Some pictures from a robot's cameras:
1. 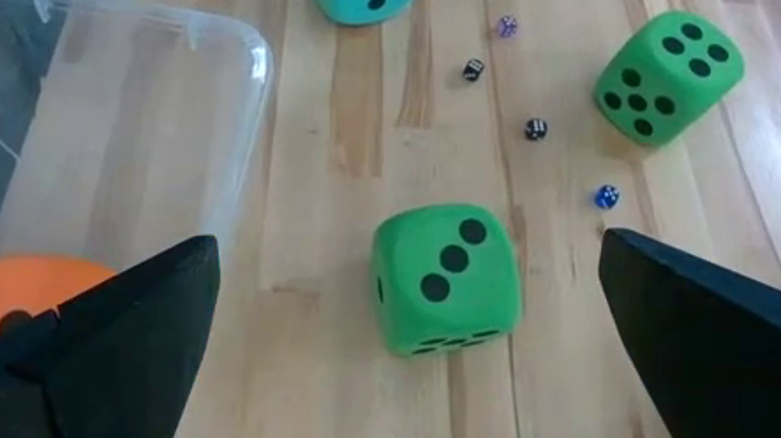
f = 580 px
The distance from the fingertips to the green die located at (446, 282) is 23 cm.
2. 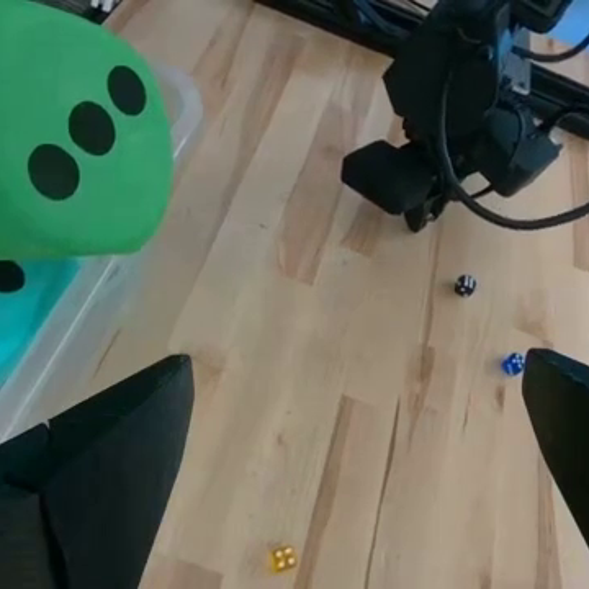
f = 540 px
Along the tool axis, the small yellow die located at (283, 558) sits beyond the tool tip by 15 cm.
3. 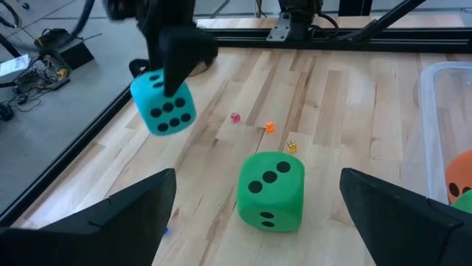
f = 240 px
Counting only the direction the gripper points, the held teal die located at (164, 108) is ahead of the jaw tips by 24 cm.
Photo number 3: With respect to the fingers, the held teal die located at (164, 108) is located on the left.
